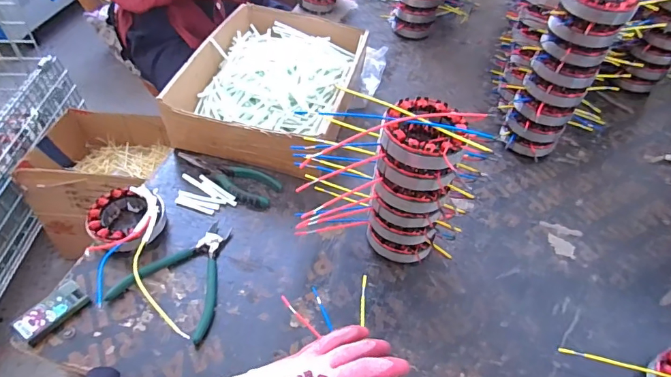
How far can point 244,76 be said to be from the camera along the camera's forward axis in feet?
2.285

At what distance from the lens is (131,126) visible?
114.5cm

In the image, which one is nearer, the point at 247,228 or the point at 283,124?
the point at 247,228

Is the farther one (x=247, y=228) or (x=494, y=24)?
(x=494, y=24)

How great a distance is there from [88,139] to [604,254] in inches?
46.76

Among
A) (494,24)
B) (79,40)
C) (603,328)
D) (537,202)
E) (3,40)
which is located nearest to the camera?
(603,328)

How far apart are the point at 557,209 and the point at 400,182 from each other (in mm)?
318

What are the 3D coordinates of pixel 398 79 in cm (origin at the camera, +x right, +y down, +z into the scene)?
(12.1, -21.2, 83.5)

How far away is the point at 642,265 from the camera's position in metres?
0.569

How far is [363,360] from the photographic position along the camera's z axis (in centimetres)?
39.8

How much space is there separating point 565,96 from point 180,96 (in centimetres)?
56.1

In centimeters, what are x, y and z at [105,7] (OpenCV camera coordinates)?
(-57.1, -45.1, 107.2)

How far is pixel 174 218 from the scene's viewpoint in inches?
22.31

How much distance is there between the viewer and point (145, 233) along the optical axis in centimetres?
50.0

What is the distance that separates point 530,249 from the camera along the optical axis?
575 millimetres

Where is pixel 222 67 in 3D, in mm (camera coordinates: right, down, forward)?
(-189, -203, 721)

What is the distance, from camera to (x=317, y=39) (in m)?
0.774

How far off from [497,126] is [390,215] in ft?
1.136

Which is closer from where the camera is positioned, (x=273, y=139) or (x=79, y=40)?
(x=273, y=139)

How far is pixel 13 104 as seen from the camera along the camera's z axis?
101.3 cm

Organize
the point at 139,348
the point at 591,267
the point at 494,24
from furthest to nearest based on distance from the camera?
the point at 494,24, the point at 591,267, the point at 139,348

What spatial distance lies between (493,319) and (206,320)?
32.6cm

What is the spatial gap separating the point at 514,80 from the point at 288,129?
38.5 cm
